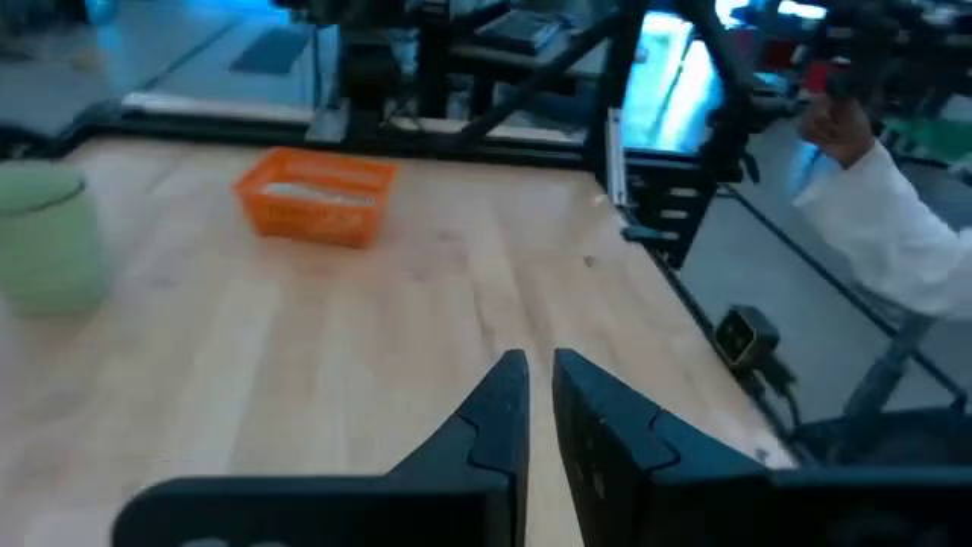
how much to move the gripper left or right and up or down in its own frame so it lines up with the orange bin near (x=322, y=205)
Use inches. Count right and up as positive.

(-7.1, -1.7)

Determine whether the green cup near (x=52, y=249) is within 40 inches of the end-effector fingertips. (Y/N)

Y

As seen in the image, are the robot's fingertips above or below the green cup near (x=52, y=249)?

below

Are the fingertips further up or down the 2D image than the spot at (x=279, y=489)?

up

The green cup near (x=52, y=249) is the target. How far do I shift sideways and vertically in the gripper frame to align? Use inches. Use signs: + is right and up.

(-13.2, -1.9)

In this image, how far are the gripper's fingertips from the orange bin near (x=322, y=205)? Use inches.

17.0

